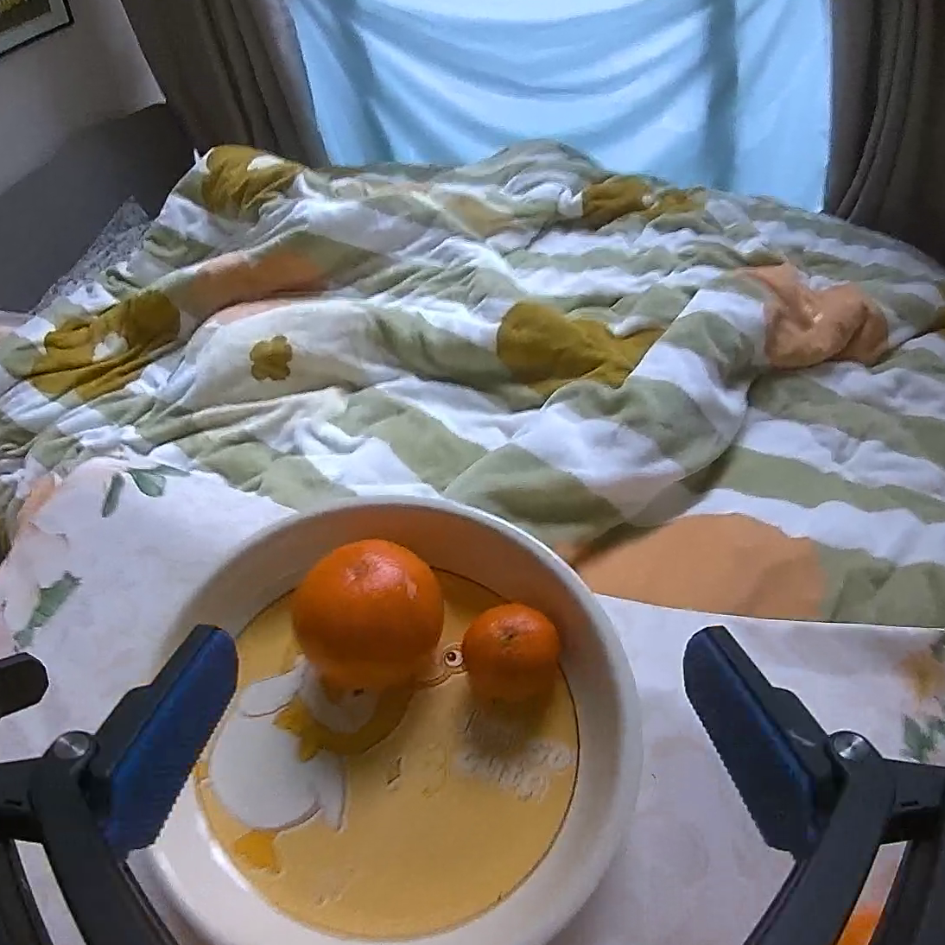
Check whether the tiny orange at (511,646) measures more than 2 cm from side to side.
Yes
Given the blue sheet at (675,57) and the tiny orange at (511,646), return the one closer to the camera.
The tiny orange
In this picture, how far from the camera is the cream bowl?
Around 21.5 cm
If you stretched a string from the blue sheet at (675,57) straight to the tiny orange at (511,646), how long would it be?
Around 128.4 cm
